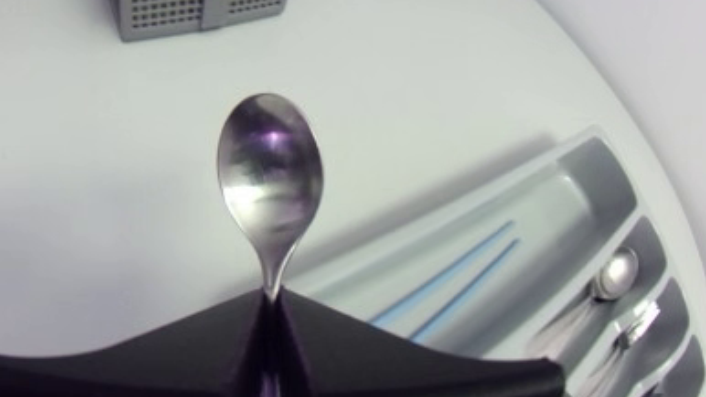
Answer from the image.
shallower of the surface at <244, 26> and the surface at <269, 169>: The surface at <269, 169>
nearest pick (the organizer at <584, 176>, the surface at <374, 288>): The surface at <374, 288>
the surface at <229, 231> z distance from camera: 232 mm
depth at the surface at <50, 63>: 234 mm
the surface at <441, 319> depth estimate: 254 mm
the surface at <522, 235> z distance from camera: 315 mm
